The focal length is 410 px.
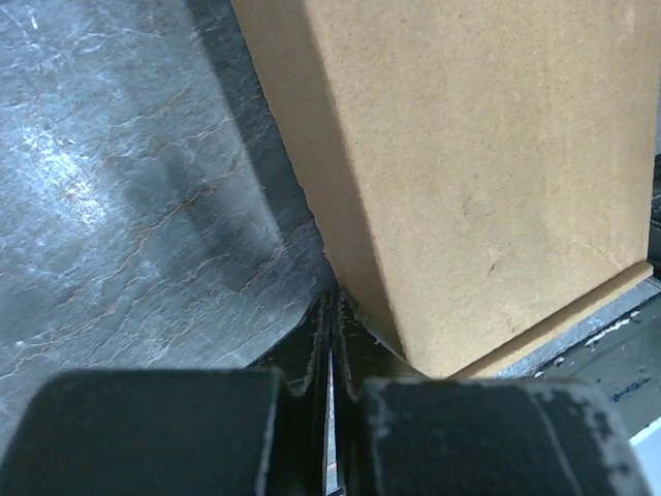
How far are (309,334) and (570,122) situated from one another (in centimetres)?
8.4

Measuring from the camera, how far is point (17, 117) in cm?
10.0

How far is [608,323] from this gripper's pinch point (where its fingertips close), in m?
0.182

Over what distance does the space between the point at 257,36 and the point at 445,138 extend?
0.054 meters

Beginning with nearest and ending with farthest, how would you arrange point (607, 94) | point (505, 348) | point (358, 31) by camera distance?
point (358, 31) → point (607, 94) → point (505, 348)

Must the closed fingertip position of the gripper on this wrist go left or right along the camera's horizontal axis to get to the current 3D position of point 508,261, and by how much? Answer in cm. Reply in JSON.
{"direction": "right", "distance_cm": 4.9}

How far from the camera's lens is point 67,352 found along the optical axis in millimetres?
123

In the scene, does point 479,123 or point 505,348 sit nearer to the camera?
point 479,123

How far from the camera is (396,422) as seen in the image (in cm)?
3.2

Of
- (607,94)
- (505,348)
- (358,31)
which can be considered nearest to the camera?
(358,31)

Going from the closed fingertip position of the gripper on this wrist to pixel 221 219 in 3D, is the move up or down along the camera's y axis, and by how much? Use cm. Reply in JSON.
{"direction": "up", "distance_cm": 2.9}

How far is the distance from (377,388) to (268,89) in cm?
10.0

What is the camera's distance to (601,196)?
0.114 meters

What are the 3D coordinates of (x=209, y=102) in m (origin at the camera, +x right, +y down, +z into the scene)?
(-0.036, -0.042, 0.115)

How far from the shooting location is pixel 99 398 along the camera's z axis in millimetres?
34

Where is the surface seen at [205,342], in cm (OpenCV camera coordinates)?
(-4.6, 3.2, 14.0)

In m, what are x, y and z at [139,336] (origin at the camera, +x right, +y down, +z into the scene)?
(-0.064, 0.028, 0.130)

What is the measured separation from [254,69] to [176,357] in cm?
9.6

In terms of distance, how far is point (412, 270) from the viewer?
98 mm

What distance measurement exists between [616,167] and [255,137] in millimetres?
104

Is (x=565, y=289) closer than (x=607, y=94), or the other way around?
(x=607, y=94)

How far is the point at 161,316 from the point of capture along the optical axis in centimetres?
13.1

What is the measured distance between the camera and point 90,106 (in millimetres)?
105

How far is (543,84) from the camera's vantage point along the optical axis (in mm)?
93

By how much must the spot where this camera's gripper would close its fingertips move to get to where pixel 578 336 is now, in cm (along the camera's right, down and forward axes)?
(13.8, 3.0, 7.6)

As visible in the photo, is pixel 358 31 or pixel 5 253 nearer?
pixel 358 31

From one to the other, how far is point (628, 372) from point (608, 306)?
2.53 inches
